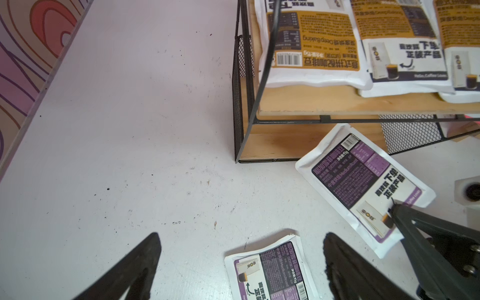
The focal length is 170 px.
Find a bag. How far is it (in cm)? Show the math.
Pixel: (360, 180)
Edges: (337, 211), (393, 159)
Apparent size = √((393 − 337)² + (211 − 159)²) = 76 px
True size ≈ 9.7 cm
Distance = focal length × true size / apparent size = 170 × 9.7 / 76 = 21.7 cm
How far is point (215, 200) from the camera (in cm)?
27.6
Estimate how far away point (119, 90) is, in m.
0.307
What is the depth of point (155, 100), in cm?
30.9
